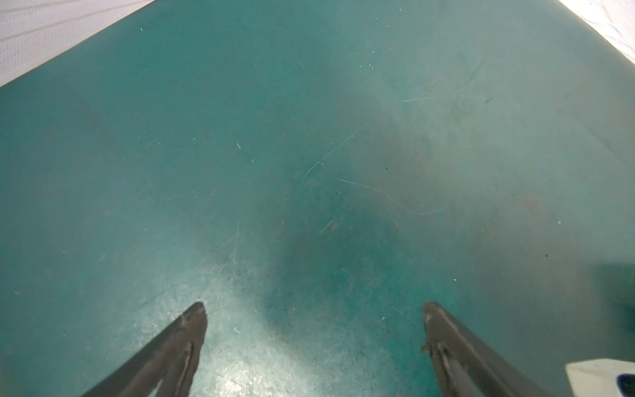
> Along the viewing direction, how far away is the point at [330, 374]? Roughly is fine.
16 cm
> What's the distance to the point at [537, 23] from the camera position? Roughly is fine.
30 cm
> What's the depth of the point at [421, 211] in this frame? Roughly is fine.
21 cm
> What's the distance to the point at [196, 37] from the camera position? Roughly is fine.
22 cm
